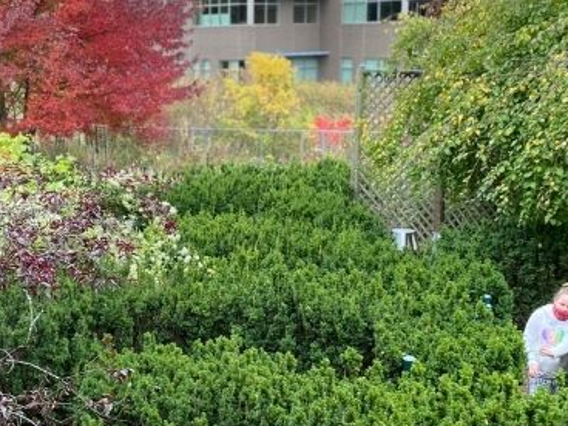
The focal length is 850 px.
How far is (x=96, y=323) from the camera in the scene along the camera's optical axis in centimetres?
608

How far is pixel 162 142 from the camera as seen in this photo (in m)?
16.2

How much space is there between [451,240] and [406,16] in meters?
3.16

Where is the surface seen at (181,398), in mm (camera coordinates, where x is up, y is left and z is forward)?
(-965, 533, 4342)

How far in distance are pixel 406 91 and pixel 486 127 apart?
1.56 metres

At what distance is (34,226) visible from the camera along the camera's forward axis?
656 centimetres

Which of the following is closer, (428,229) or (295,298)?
(295,298)

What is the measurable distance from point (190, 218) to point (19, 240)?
3358mm

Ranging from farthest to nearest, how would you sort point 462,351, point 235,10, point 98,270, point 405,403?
point 235,10 → point 98,270 → point 462,351 → point 405,403

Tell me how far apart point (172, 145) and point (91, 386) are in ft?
43.3

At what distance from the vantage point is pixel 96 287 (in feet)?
21.4

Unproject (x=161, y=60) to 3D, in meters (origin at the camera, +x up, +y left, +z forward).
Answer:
(2.11, 1.71, 11.71)

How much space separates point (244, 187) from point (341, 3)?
30780mm

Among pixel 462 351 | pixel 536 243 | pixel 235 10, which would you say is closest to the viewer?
pixel 462 351

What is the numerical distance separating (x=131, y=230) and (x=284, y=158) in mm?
11398

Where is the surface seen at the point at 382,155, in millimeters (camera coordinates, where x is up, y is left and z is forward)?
(667, -1113, 10065)

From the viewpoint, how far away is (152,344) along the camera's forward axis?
516 centimetres

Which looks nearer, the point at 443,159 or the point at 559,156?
the point at 559,156

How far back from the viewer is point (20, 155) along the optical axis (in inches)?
359

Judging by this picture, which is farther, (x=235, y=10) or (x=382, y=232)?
(x=235, y=10)

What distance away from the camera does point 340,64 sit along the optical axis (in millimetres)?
40097

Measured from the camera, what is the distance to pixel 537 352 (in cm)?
679

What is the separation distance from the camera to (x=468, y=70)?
9.06m
